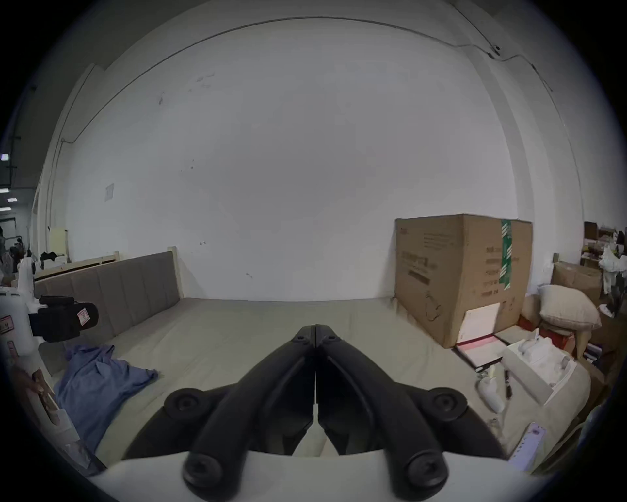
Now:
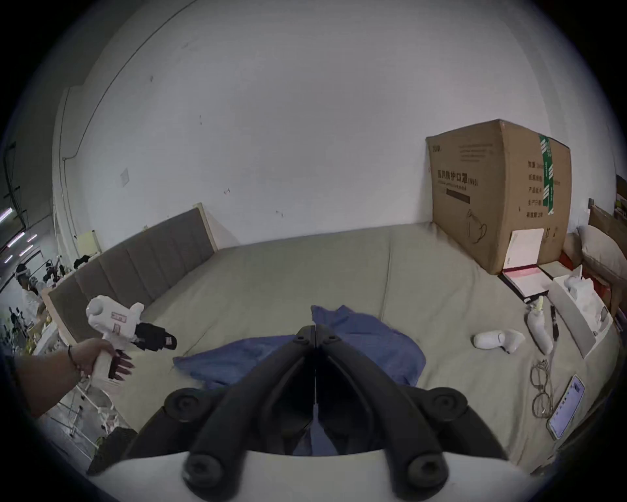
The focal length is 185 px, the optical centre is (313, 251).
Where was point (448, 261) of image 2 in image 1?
[404, 338]
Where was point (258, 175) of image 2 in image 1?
[235, 235]
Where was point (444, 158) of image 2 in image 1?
[409, 242]
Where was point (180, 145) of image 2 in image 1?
[168, 182]
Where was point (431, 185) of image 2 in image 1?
[395, 263]
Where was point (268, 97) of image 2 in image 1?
[259, 160]
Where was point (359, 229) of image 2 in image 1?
[324, 300]
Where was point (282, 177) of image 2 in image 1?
[257, 241]
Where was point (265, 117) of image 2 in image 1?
[253, 180]
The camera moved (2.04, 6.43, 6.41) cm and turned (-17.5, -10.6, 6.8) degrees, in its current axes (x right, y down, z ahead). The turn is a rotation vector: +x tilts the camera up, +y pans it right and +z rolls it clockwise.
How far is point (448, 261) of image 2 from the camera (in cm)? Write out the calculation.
In image 1: (404, 338)
Lens distortion: too large to triangulate
Depth: about 56.4 cm
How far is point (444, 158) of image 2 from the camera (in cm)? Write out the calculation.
In image 1: (409, 242)
Lens distortion: too large to triangulate
Depth: about 66.4 cm
